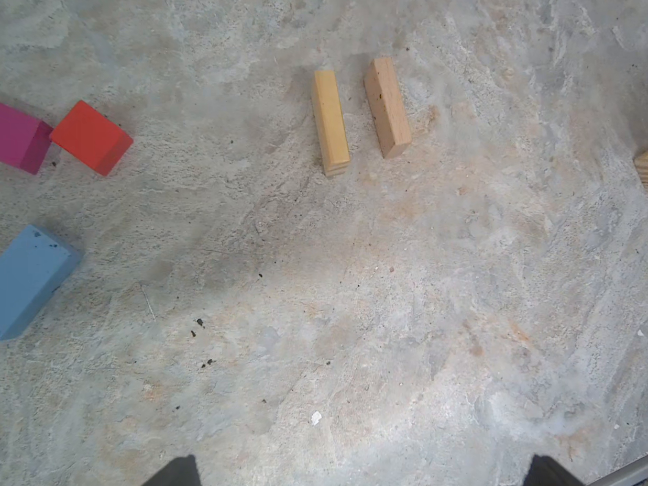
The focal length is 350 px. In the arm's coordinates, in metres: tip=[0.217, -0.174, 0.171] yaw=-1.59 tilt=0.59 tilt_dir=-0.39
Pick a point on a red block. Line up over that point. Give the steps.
Red block: at (91, 138)
Going straight down, the gripper lands at: (305, 367)
Error right in the picture ≈ -0.134 m
Error up in the picture ≈ 0.141 m
Picture right, in the arm's axes = (cos(yaw), sin(yaw)) = (cos(-1.59), sin(-1.59)) = (-0.019, -1.000)
Picture up, in the arm's axes = (-sin(yaw), cos(yaw)) = (1.000, -0.019)
Move = error right × picture right + error up × picture up = -0.134 × (-0.019, -1.000) + 0.141 × (1.000, -0.019) = (0.144, 0.131) m
Goal = tip + move = (0.217, -0.174) + (0.144, 0.131) = (0.361, -0.043) m
Length of the move = √(0.144² + 0.131²) = 0.195 m
Lined up before the move (within 0.02 m)? 0.195 ≥ 0.02, so no
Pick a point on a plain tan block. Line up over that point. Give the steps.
Plain tan block: at (381, 79)
Going straight down, the gripper lands at: (305, 367)
Error right in the picture ≈ 0.048 m
Error up in the picture ≈ 0.191 m
Picture right, in the arm's axes = (cos(yaw), sin(yaw)) = (cos(-1.59), sin(-1.59)) = (-0.019, -1.000)
Picture up, in the arm's axes = (-sin(yaw), cos(yaw)) = (1.000, -0.019)
Move = error right × picture right + error up × picture up = 0.048 × (-0.019, -1.000) + 0.191 × (1.000, -0.019) = (0.190, -0.052) m
Goal = tip + move = (0.217, -0.174) + (0.190, -0.052) = (0.407, -0.226) m
Length of the move = √(0.190² + (-0.052)²) = 0.197 m
Lined up before the move (within 0.02 m)? 0.197 ≥ 0.02, so no
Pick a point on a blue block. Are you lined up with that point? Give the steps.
Blue block: at (14, 288)
Going straight down, the gripper lands at: (305, 367)
Error right in the picture ≈ -0.171 m
Error up in the picture ≈ 0.054 m
Picture right, in the arm's axes = (cos(yaw), sin(yaw)) = (cos(-1.59), sin(-1.59)) = (-0.019, -1.000)
Picture up, in the arm's axes = (-sin(yaw), cos(yaw)) = (1.000, -0.019)
Move = error right × picture right + error up × picture up = -0.171 × (-0.019, -1.000) + 0.054 × (1.000, -0.019) = (0.057, 0.170) m
Goal = tip + move = (0.217, -0.174) + (0.057, 0.170) = (0.274, -0.004) m
Length of the move = √(0.057² + 0.170²) = 0.179 m
Lined up (within 0.02 m)? 0.179 ≥ 0.02, so no
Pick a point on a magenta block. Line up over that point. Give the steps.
Magenta block: at (8, 136)
Going straight down, the gripper lands at: (305, 367)
Error right in the picture ≈ -0.177 m
Error up in the picture ≈ 0.139 m
Picture right, in the arm's axes = (cos(yaw), sin(yaw)) = (cos(-1.59), sin(-1.59)) = (-0.019, -1.000)
Picture up, in the arm's axes = (-sin(yaw), cos(yaw)) = (1.000, -0.019)
Move = error right × picture right + error up × picture up = -0.177 × (-0.019, -1.000) + 0.139 × (1.000, -0.019) = (0.142, 0.174) m
Goal = tip + move = (0.217, -0.174) + (0.142, 0.174) = (0.359, 0.000) m
Length of the move = √(0.142² + 0.174²) = 0.225 m
Lined up before the move (within 0.02 m)? 0.225 ≥ 0.02, so no
